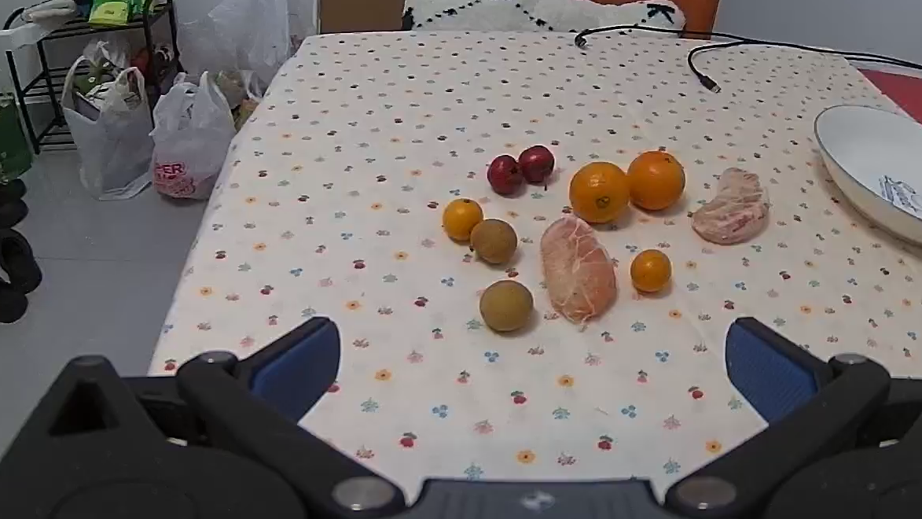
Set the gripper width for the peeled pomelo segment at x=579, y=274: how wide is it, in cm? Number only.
3.8
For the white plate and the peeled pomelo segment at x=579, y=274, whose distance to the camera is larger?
white plate
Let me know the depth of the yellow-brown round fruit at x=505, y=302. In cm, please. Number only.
29.1
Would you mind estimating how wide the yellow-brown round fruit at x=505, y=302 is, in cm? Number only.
2.7
